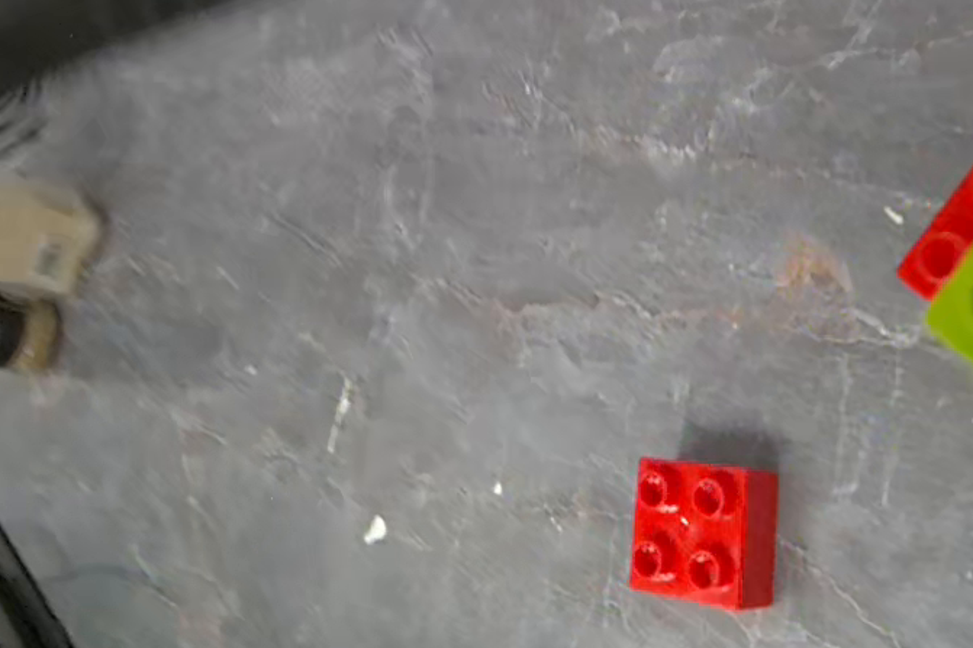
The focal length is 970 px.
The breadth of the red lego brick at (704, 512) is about 0.04 m.
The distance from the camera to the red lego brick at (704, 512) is 0.24 m.
